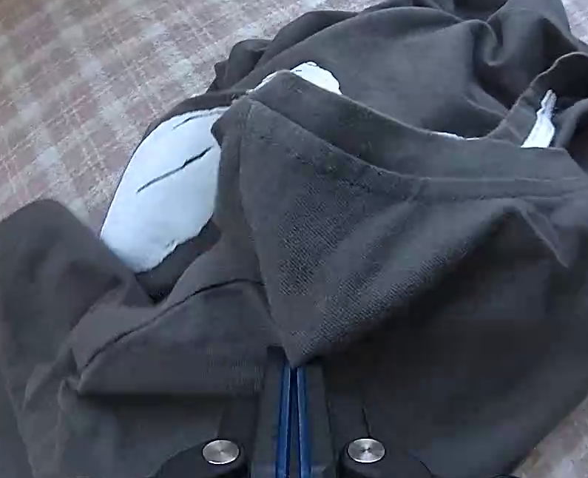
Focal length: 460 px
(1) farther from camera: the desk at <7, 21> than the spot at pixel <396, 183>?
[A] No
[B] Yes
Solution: [B] Yes
